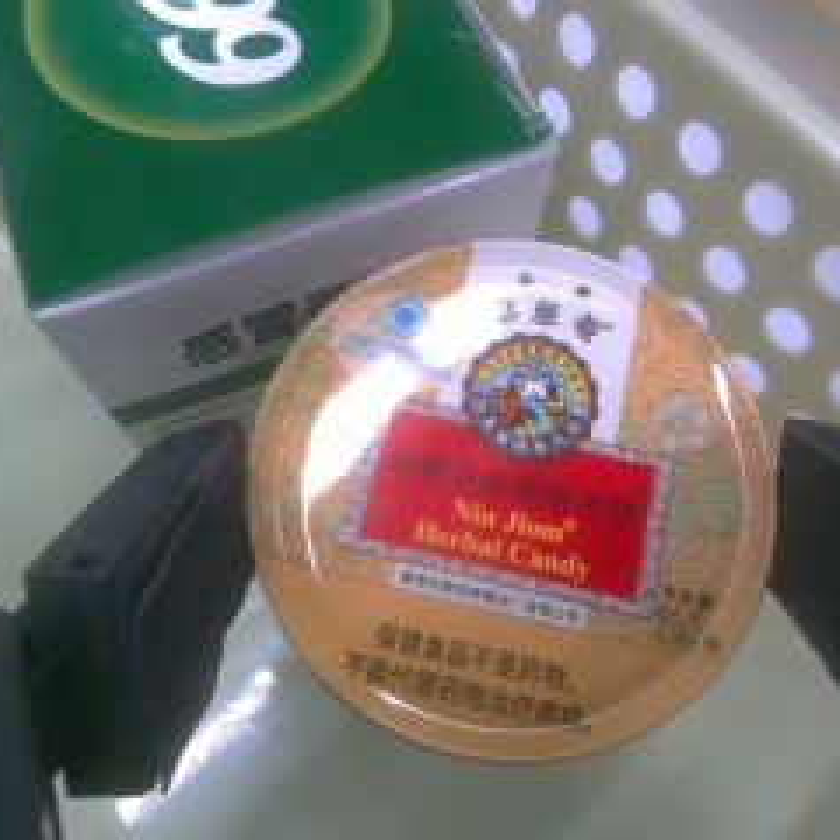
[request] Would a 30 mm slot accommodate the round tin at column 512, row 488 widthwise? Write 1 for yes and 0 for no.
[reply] 0
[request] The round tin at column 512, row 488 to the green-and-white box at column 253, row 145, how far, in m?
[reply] 0.060 m.
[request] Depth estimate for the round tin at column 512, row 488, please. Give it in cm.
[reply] 8.6 cm.
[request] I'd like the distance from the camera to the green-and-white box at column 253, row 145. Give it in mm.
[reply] 105 mm.
